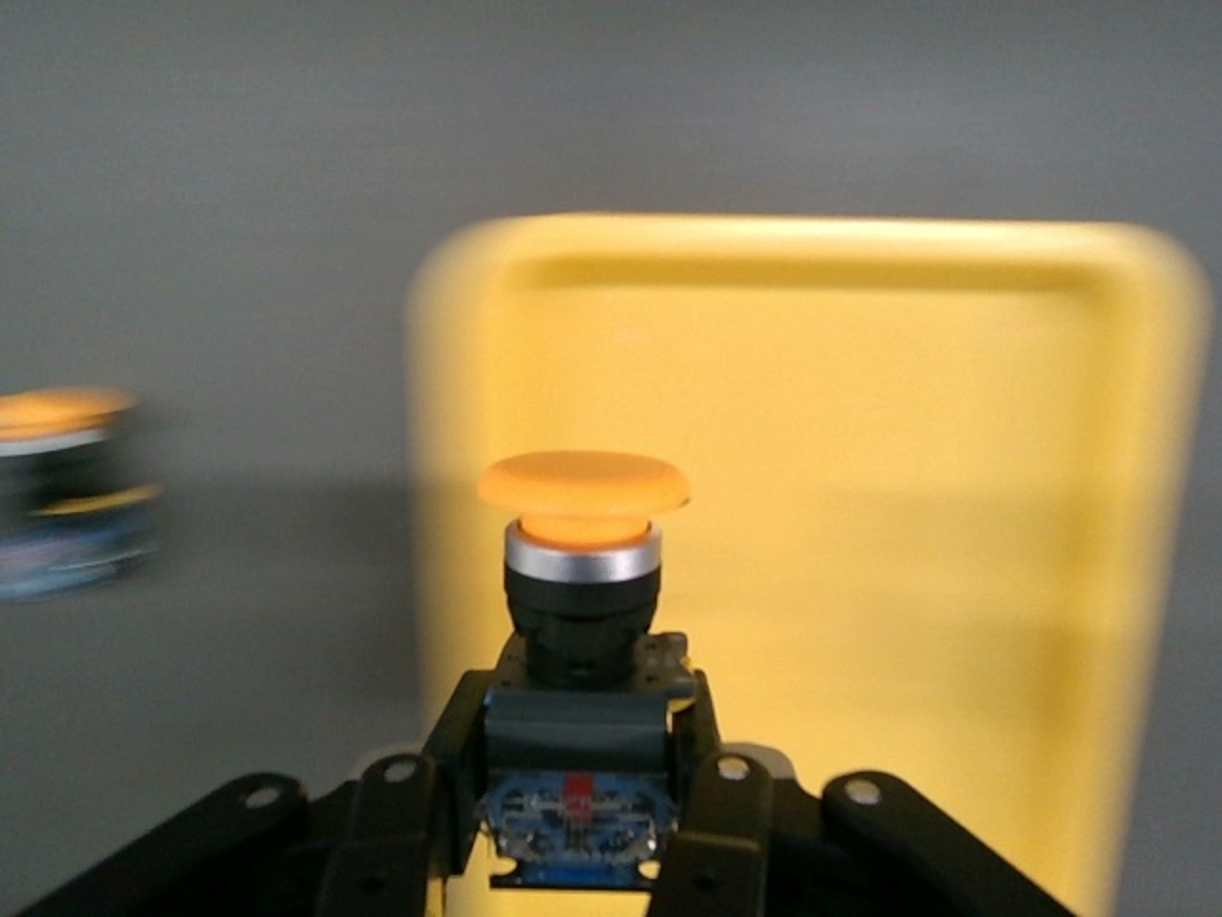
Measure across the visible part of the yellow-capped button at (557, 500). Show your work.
True size ≈ 3.7 cm
Edges: (487, 500), (686, 500)
Size in pixels = 686 - 487 = 199 px
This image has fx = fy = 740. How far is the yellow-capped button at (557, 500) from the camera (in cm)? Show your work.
Distance = focal length × true size / size in pixels = 740 × 3.7 / 199 = 13.8 cm
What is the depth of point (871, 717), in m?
0.324
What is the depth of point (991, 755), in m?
0.327
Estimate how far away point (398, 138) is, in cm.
28.3
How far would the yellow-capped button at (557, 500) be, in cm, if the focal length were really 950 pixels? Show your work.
Distance = focal length × true size / size in pixels = 950 × 3.7 / 199 = 17.7 cm
